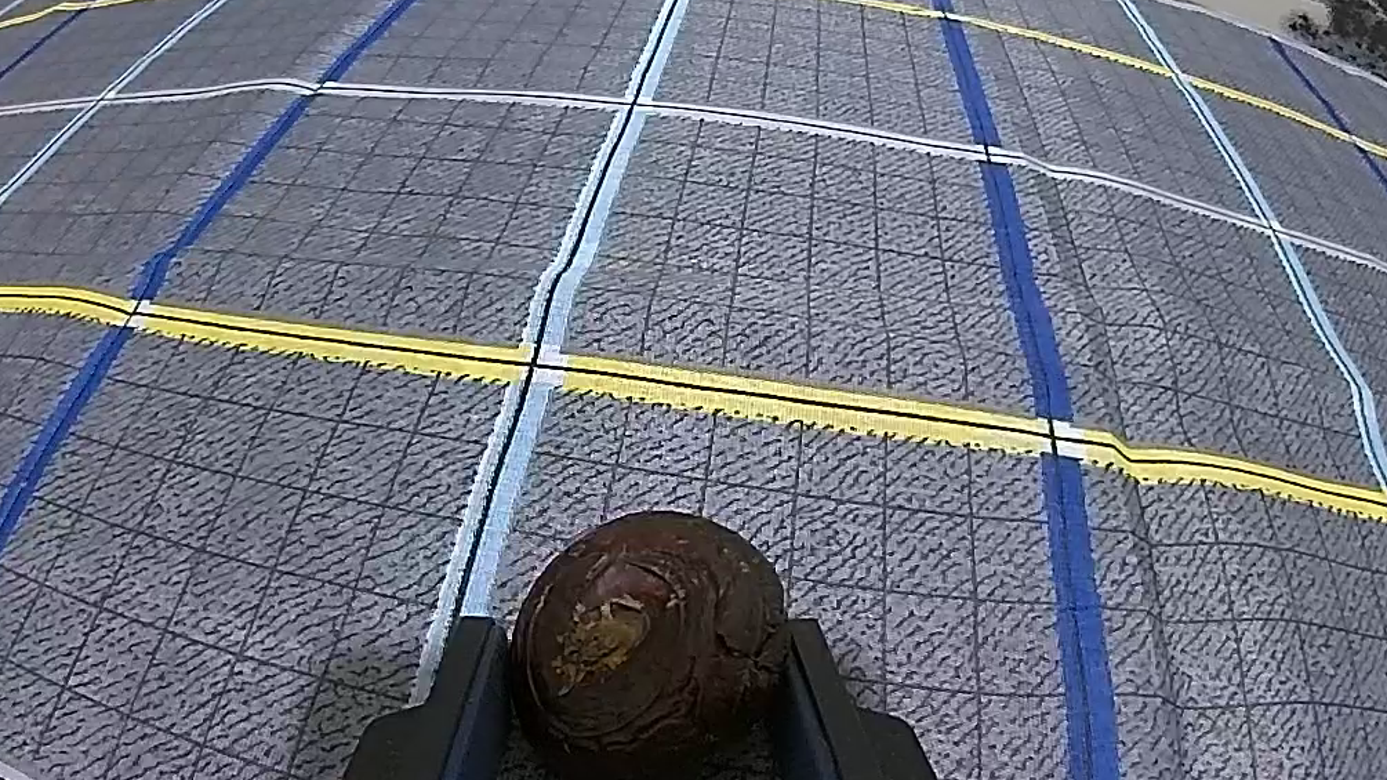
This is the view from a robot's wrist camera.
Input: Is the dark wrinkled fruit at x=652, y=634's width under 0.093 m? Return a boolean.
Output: true
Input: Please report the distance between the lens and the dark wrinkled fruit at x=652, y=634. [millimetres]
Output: In camera coordinates, the dark wrinkled fruit at x=652, y=634 has a depth of 102 mm.
